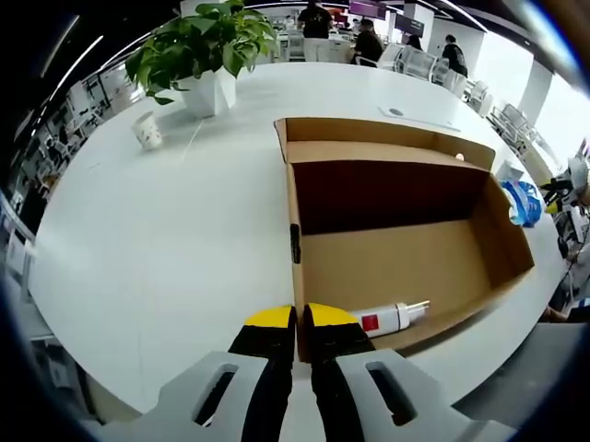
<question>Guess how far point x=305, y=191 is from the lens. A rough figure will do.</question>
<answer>7 in.</answer>
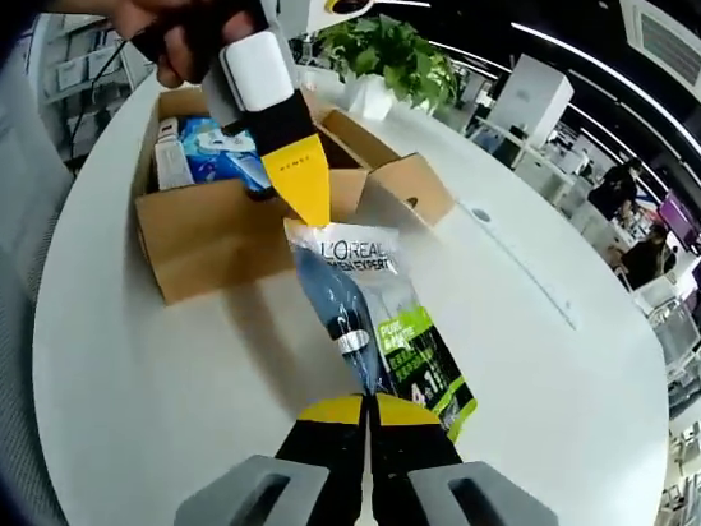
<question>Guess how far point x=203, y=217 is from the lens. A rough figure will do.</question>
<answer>5 in.</answer>
